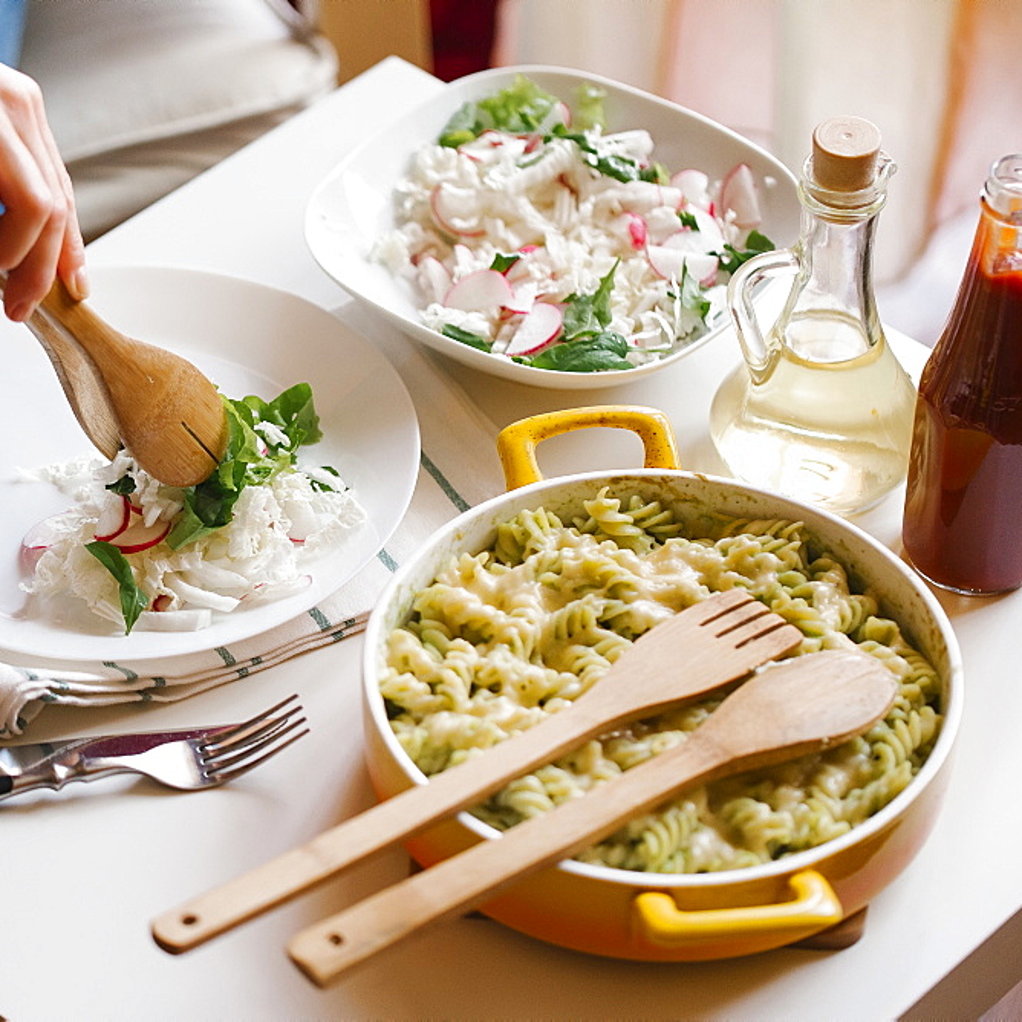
Please give distance of the red sauce bottle at <993, 400> from the white dinner plate at <19, 418>. about 45.5 cm
how long is the white salad bowl actually, not in the image about 25.5 cm
Say how far the white kitchen towel at <14, 684> is from the wooden serving spoon at <450, 791>. about 22.4 cm
